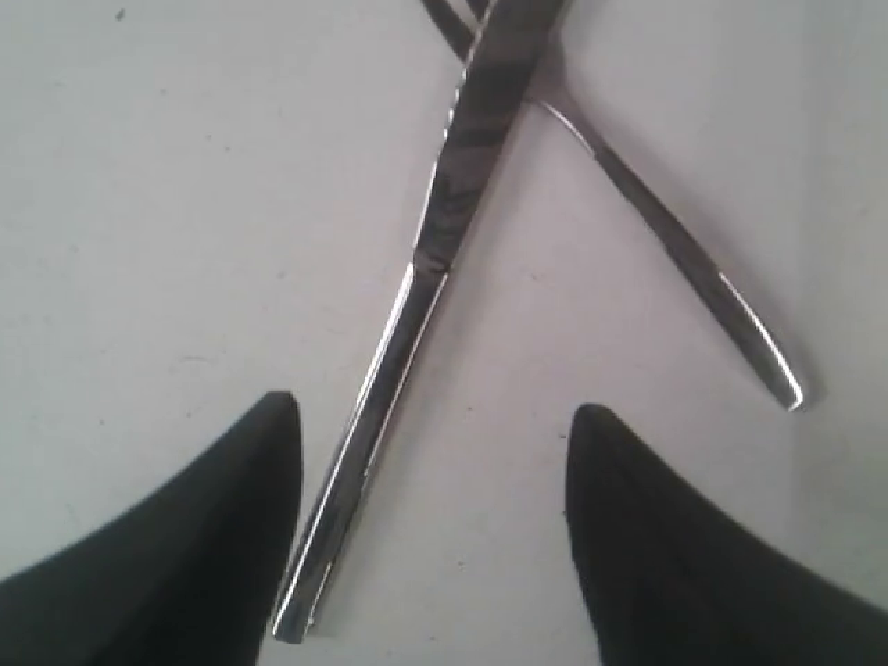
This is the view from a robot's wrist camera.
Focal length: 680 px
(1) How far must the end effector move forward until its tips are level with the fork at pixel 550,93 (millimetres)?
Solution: 82 millimetres
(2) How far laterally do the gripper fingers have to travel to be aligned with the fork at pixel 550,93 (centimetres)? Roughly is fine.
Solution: Right 3 centimetres
